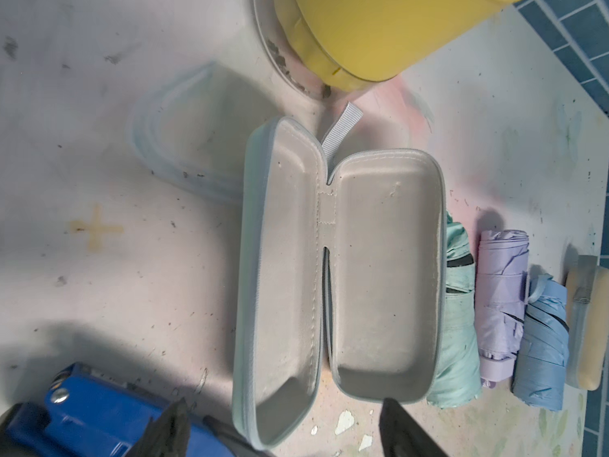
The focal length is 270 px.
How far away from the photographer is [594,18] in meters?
0.422

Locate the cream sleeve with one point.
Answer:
[594,333]

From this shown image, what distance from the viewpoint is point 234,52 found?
181 mm

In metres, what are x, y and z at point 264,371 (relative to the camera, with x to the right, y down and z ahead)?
(-0.028, 0.094, 0.184)

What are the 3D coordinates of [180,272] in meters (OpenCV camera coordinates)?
(-0.076, 0.026, 0.160)

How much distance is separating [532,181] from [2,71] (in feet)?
1.801

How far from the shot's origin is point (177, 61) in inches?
6.41

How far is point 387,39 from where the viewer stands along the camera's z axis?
14.6 cm

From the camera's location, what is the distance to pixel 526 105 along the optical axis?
0.409 m

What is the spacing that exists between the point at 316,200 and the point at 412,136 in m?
0.131

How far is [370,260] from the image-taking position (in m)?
0.216

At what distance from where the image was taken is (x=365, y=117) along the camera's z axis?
0.242m

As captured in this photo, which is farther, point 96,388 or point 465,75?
point 465,75

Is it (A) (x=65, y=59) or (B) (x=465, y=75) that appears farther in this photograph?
(B) (x=465, y=75)

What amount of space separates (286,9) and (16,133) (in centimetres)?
15.1

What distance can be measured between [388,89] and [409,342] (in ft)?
0.659

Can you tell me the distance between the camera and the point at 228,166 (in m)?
0.178

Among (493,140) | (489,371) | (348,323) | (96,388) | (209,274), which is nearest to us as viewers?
(96,388)
